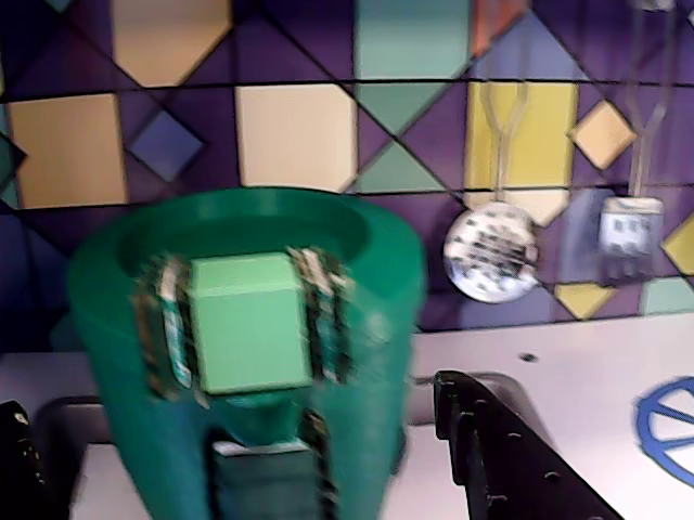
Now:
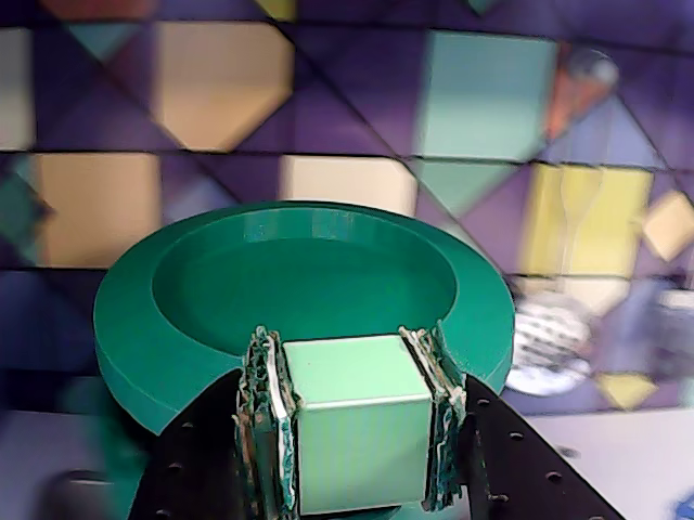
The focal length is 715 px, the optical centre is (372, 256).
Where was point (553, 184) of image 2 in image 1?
[482, 99]
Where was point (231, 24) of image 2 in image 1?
out of view
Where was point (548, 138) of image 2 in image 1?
[474, 55]
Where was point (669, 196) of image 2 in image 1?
[596, 106]
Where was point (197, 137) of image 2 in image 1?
[151, 75]
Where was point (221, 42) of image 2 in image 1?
out of view
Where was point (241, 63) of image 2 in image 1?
[185, 3]
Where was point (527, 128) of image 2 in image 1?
[455, 47]
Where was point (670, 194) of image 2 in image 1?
[597, 104]
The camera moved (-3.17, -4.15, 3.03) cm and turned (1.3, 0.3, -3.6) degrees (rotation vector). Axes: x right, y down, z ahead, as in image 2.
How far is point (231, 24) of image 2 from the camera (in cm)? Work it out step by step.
In image 1: out of view, so can't triangulate
Depth by eye: about 36.5 cm
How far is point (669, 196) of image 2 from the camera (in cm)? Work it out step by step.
In image 1: (596, 106)
Lens distortion: too large to triangulate
Depth by eye: about 41.9 cm
